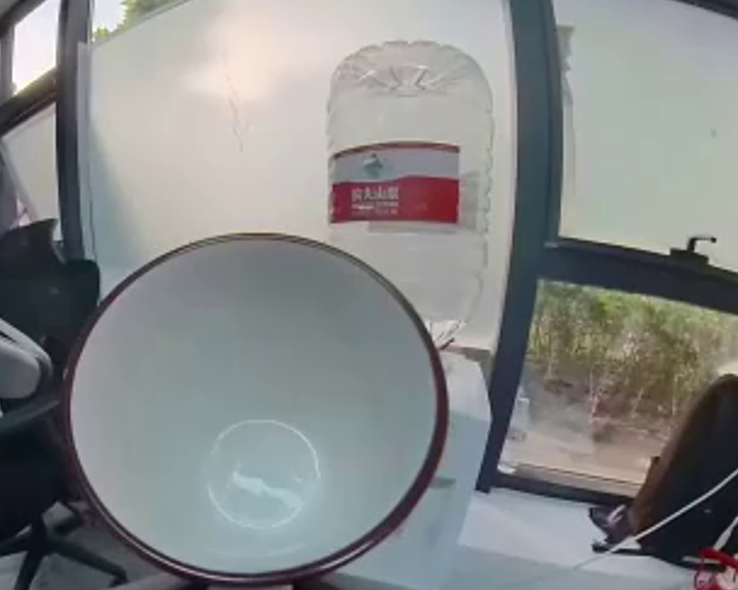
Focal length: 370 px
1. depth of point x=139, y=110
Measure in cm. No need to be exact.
Around 127 centimeters.
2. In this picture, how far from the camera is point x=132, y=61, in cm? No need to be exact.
About 125 centimeters from the camera.
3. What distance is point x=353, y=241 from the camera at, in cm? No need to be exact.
Its depth is about 53 centimeters.
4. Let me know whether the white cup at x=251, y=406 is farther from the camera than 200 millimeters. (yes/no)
No.
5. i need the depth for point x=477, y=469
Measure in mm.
I'd say 478 millimeters.
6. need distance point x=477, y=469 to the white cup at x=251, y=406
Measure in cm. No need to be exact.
It comes to 48 centimeters.
